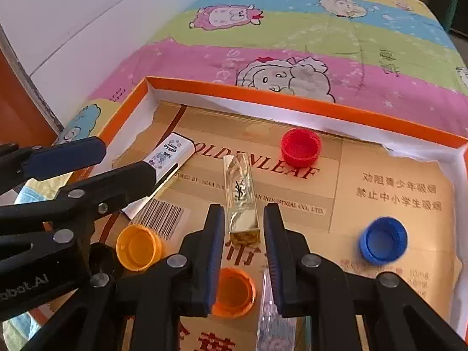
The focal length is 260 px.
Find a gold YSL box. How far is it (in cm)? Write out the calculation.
Position in the image: (239, 198)
Edge pixels: (226, 202), (254, 198)
Apparent span = sqrt((254 - 226)^2 + (202 - 198)^2) = 28 px
Real span ≈ 1.8 cm
Distance from the camera = focal length * real span / apparent span = 260 * 1.8 / 28 = 16.7 cm
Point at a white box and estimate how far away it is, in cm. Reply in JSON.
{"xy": [170, 152], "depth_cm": 19.1}
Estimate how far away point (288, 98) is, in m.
0.196
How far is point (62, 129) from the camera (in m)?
0.255
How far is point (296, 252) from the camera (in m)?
0.086
